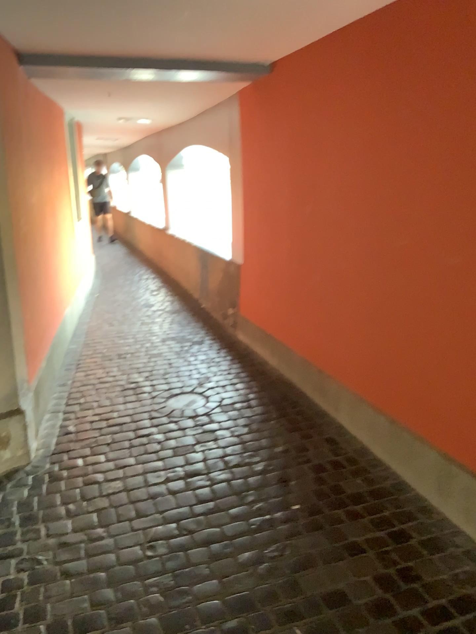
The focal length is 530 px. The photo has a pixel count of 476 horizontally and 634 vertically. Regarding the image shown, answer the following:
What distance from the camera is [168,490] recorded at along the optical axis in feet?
7.97

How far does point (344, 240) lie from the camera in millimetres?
2848

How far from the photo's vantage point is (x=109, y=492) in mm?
2410

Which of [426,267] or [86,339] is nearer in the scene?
[426,267]

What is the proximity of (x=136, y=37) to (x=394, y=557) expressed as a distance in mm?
2642

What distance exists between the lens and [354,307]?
2.83m

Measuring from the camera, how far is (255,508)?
2.30m

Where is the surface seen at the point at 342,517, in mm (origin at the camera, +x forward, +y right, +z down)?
(2229, 432, 849)

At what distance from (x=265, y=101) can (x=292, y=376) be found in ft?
6.21

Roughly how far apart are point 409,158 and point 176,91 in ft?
8.08

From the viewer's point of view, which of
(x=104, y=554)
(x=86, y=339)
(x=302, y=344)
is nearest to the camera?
(x=104, y=554)

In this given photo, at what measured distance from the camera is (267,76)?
140 inches

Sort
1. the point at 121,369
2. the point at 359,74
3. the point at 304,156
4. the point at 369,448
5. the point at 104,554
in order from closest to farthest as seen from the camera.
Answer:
the point at 104,554 → the point at 359,74 → the point at 369,448 → the point at 304,156 → the point at 121,369

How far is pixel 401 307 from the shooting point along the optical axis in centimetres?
243

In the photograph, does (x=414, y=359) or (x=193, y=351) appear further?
(x=193, y=351)

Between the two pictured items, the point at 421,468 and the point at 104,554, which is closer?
the point at 104,554

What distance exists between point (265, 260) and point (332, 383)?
3.94ft

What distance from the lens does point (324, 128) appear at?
9.52ft

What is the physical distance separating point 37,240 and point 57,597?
198 cm

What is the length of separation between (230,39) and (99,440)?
88.4 inches

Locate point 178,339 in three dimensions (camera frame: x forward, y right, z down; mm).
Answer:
(4496, -511, 204)

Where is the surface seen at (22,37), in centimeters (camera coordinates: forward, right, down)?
(269, -110, -141)

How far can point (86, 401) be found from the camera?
10.9 ft
